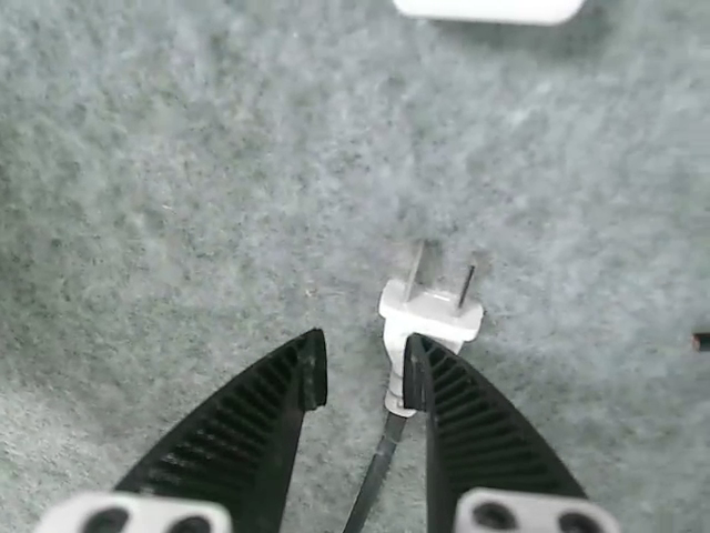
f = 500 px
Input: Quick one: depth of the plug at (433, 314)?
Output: Around 12 centimeters.
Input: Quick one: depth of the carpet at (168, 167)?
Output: Around 13 centimeters.
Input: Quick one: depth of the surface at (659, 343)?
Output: Around 11 centimeters.
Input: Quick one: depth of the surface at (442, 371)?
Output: Around 11 centimeters.
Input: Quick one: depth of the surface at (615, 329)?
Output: Around 11 centimeters.
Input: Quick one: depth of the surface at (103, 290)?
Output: Around 15 centimeters.
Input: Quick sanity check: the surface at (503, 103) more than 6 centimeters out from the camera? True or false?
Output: True.
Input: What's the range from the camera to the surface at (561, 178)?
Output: Around 10 centimeters.
